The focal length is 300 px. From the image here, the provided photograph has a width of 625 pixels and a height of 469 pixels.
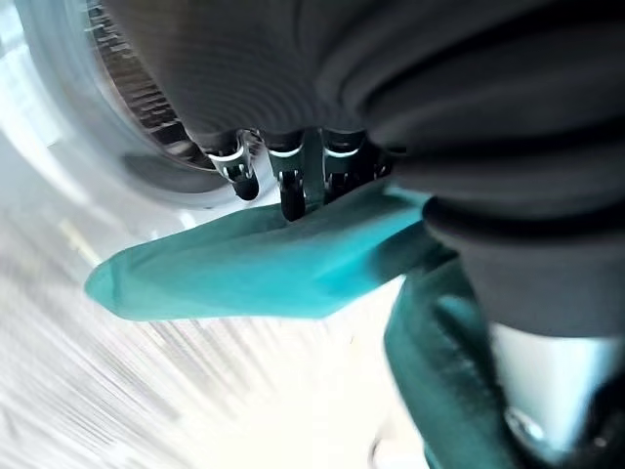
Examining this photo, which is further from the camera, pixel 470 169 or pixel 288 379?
pixel 288 379

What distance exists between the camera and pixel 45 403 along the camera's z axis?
513mm

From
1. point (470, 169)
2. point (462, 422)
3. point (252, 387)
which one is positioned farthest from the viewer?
point (252, 387)

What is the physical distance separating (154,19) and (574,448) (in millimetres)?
158

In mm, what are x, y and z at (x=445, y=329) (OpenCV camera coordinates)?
(48, 29, 116)

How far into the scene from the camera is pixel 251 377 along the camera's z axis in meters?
0.775

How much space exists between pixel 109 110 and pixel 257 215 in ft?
1.028

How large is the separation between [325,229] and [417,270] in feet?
0.146

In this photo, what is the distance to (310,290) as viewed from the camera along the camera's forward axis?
14.8 centimetres

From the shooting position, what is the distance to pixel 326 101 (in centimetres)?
7.5

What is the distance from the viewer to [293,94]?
0.075 metres

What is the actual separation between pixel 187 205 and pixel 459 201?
1.334 ft

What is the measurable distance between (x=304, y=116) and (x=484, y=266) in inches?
2.36

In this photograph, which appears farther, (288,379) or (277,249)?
(288,379)

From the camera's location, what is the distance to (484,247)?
0.068 m

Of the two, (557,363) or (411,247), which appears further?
(411,247)

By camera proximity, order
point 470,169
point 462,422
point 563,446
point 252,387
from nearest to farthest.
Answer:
point 470,169 < point 563,446 < point 462,422 < point 252,387

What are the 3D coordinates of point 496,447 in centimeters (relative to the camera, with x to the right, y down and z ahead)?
(6.9, 7.5, 11.8)

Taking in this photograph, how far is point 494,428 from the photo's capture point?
112mm

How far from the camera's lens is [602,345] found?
72 millimetres

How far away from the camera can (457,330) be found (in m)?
0.114

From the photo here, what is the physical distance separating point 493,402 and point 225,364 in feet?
2.346

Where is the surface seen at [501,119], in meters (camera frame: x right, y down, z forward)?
(0.031, -0.023, 0.053)
